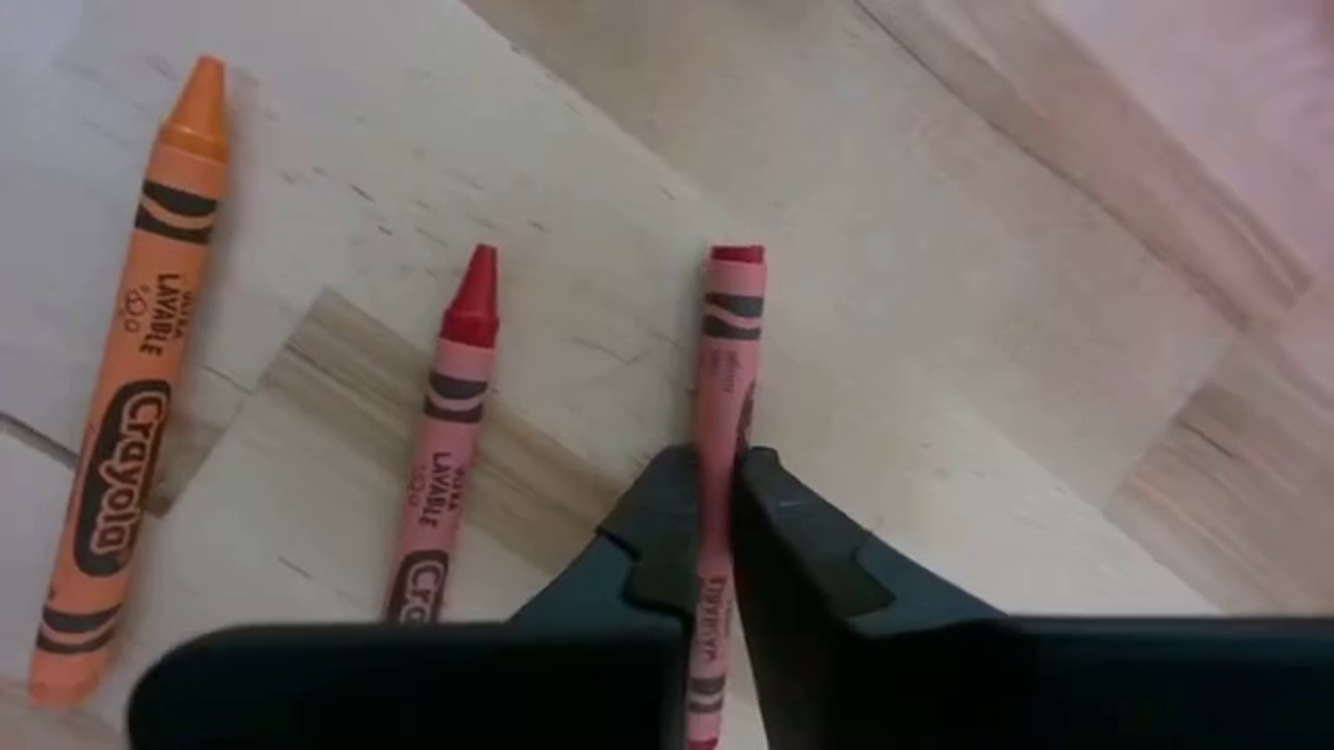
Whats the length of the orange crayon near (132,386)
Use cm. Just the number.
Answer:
8.6
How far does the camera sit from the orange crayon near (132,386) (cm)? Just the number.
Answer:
8.4
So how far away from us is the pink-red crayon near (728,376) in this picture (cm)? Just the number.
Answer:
9.4
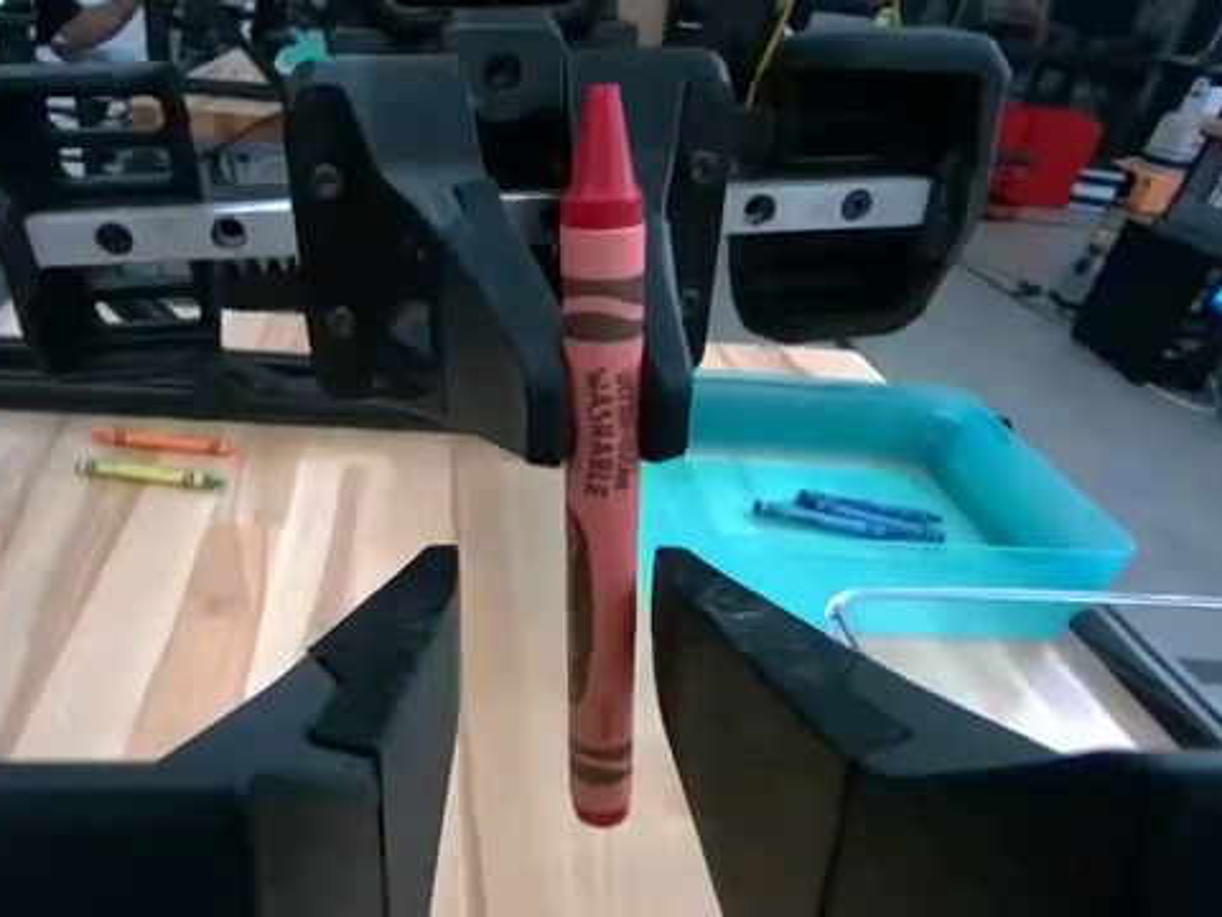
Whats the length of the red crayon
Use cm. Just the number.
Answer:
9.3
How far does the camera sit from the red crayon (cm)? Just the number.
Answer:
9.3
